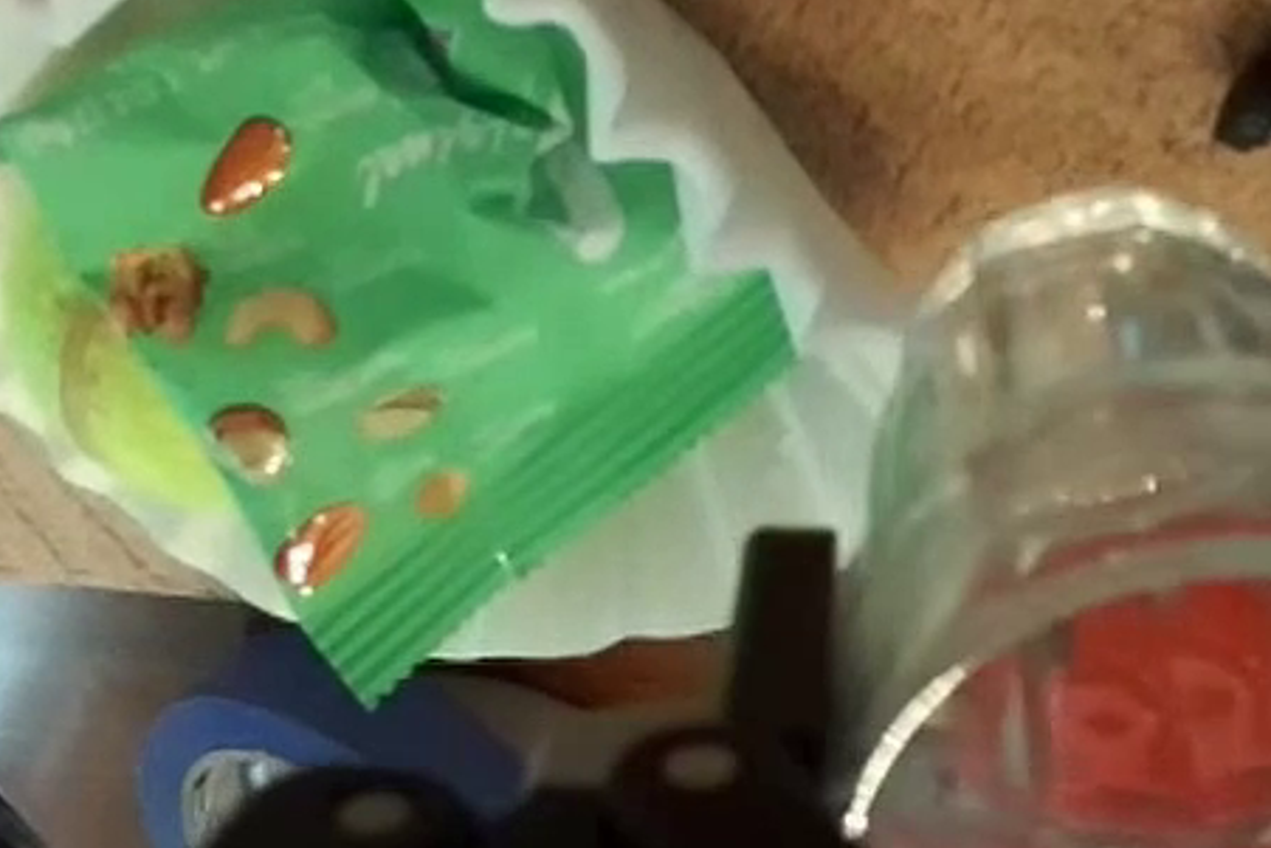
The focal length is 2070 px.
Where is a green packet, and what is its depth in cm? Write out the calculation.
Position in the image: (429, 325)
Endpoints: (156, 32), (569, 539)
Size in the image = √((569 − 156)² + (539 − 32)²) = 654 px
True size ≈ 8.8 cm
Distance from the camera = focal length × true size ÷ size in the image = 2070 × 8.8 ÷ 654 = 27.9 cm
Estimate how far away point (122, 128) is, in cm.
24.9
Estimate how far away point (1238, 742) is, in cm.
15.9
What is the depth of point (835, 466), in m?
0.30
